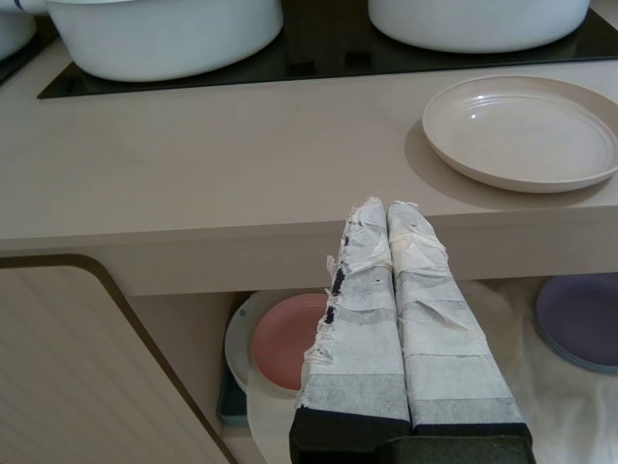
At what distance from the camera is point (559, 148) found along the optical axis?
0.42 meters

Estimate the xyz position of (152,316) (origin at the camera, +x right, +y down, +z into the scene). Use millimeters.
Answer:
(-186, 102, 554)

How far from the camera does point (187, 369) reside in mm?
640

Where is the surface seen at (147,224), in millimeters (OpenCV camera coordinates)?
(-145, -6, 420)

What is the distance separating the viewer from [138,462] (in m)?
0.78

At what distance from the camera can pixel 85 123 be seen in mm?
579

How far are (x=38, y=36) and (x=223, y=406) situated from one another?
71.2 centimetres

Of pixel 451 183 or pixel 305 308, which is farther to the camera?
pixel 305 308

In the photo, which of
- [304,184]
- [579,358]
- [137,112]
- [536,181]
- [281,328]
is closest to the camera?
[536,181]

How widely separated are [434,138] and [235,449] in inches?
25.34

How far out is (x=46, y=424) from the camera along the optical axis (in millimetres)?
692

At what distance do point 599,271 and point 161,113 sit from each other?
0.53 m

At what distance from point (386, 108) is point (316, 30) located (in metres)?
0.28

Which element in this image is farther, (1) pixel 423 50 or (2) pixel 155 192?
(1) pixel 423 50

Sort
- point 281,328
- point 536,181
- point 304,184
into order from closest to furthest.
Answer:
point 536,181
point 304,184
point 281,328

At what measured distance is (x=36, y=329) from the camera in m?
0.53

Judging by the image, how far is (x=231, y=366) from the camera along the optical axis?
773mm

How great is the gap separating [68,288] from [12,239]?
0.07 m

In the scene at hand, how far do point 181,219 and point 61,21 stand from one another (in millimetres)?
383

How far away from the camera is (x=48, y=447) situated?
0.75m

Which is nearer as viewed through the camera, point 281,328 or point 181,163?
point 181,163

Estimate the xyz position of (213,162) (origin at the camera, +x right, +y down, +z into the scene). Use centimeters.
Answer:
(-9.7, -7.2, 47.9)

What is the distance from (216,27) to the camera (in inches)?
23.11
